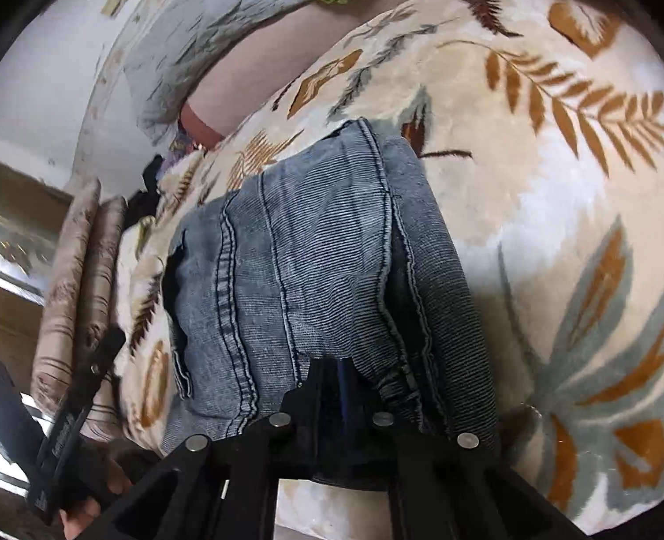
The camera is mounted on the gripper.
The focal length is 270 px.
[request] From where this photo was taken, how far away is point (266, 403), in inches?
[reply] 5.3 inches
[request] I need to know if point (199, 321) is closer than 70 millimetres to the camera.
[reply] No
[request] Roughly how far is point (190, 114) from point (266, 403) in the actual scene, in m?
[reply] 0.759 metres
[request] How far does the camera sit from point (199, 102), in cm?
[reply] 54.8 centimetres
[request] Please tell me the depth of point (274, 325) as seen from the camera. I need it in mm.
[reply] 143 millimetres
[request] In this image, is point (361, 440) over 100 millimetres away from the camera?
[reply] No
